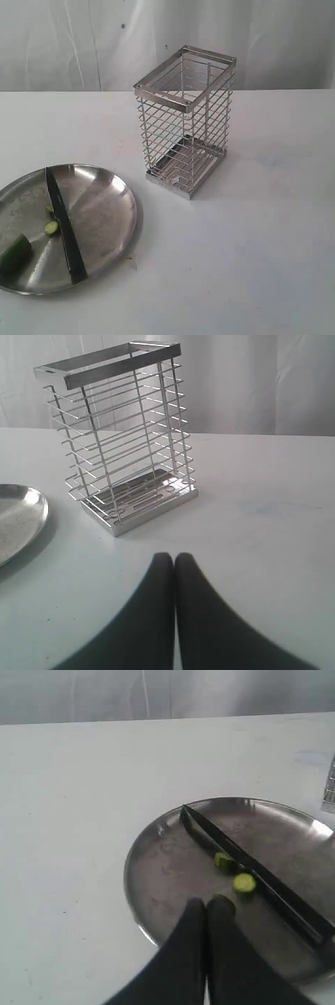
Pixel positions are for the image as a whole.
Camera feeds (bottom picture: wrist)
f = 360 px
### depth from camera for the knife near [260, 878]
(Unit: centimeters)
Estimated at 36.8 cm.

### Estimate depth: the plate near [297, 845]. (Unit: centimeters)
Approximately 42.9 cm.

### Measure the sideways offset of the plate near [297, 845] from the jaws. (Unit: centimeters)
My estimate is 11.3 cm right.

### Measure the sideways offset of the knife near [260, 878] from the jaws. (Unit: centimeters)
That's 5.9 cm right.

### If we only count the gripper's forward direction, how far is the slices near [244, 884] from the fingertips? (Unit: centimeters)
Approximately 22.3 cm.

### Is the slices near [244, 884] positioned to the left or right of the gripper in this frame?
I'm going with right.

